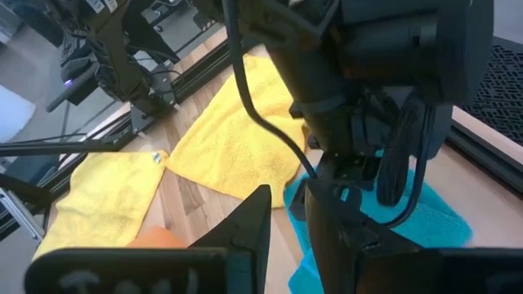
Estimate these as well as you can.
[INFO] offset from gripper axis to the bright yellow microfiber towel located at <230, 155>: 6.7 centimetres to the left, 11.6 centimetres down.
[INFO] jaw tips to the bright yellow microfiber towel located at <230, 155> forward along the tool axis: 32.4 centimetres.
